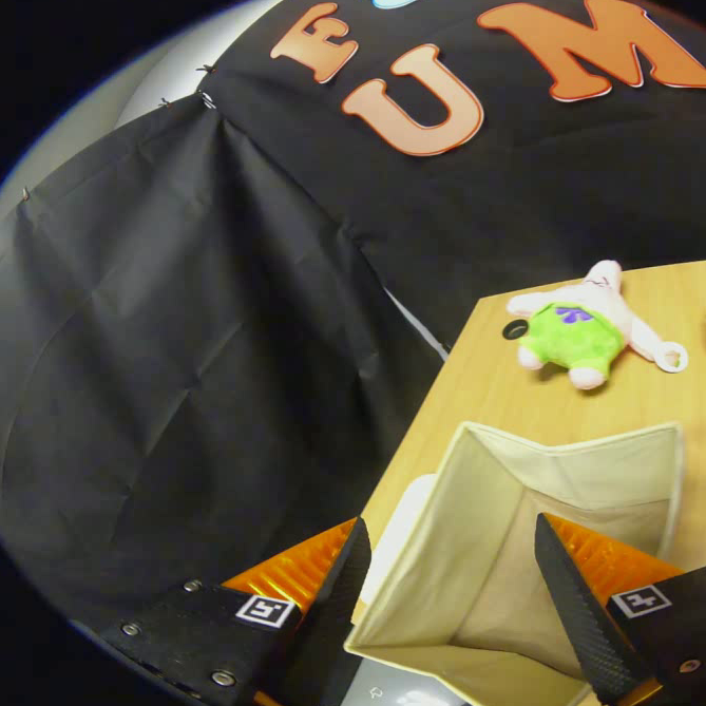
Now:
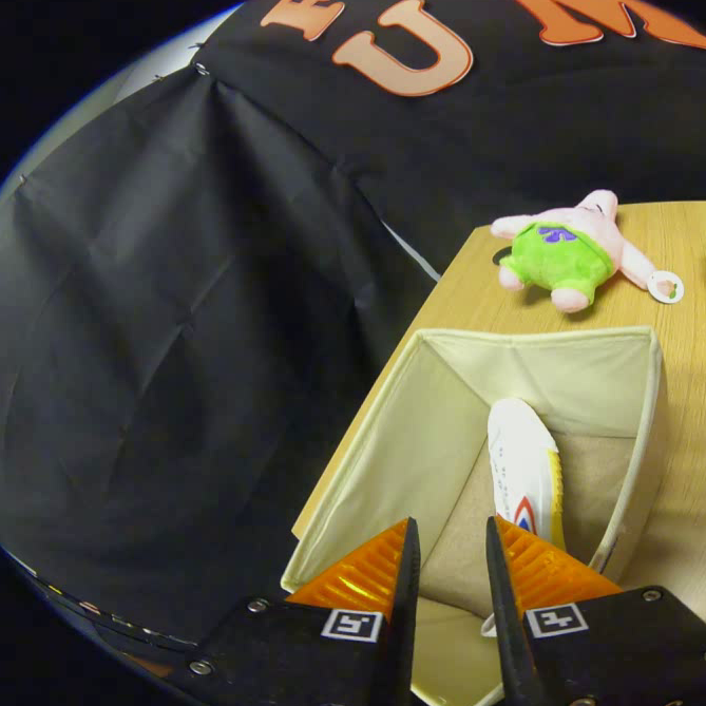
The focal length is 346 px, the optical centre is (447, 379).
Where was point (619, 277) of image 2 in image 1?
[628, 350]
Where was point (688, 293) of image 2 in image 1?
[691, 361]
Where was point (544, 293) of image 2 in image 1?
[560, 371]
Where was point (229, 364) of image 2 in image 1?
[237, 429]
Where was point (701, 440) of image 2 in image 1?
out of view
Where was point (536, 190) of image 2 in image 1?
[537, 256]
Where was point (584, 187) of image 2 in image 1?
[585, 251]
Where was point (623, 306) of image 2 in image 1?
[632, 378]
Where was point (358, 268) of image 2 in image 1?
[362, 336]
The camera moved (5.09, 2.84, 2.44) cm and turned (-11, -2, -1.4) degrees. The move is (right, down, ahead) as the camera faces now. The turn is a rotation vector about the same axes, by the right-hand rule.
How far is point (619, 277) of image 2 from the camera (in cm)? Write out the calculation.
Match in image 1: (628, 350)
Lens distortion: too large to triangulate
Depth: about 42.7 cm
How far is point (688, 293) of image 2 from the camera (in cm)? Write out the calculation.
Match in image 1: (691, 361)
Lens distortion: too large to triangulate
Depth: about 34.7 cm
